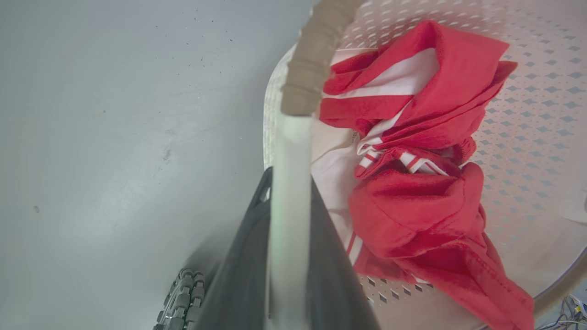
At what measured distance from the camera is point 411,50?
0.599 feet

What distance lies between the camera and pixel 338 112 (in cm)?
22.3

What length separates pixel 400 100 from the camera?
197 millimetres

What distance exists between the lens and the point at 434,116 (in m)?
0.196

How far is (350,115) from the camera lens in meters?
0.218

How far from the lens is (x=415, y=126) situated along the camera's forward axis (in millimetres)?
202

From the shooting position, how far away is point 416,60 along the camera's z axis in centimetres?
18.6

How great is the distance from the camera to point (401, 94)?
19.6cm
